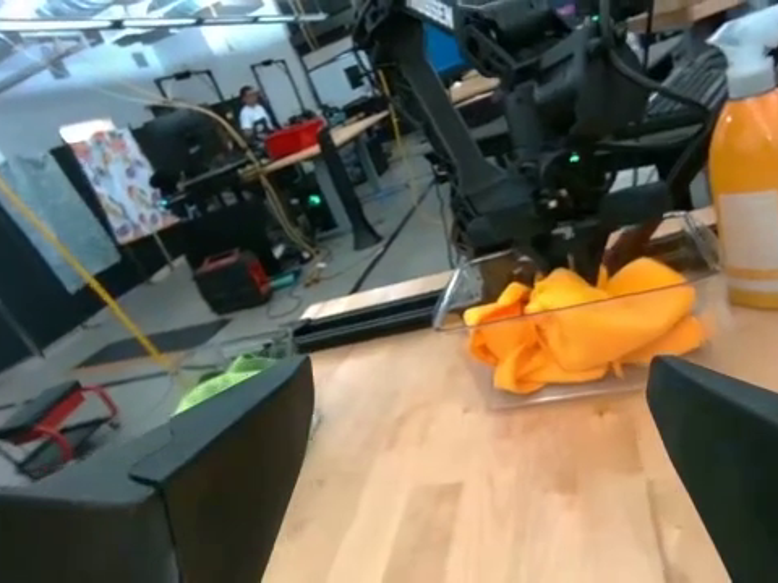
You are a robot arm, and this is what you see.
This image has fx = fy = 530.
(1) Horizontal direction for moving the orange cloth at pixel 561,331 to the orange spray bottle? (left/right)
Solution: Right
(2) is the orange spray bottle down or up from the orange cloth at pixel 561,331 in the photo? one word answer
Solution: Up
